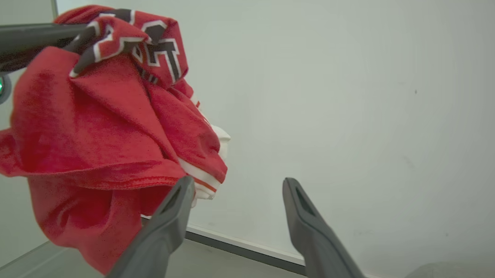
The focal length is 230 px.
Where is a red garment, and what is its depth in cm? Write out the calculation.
Position in the image: (109, 135)
Opposite edges: (31, 196), (185, 61)
Size in the image = √((185 - 31)² + (196 - 61)²) = 205 px
Real size ≈ 13.8 cm
Depth = focal length · real size / size in the image = 230 · 13.8 / 205 = 15.5 cm
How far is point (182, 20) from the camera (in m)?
0.635
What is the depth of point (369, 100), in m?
0.523
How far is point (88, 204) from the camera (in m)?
0.154
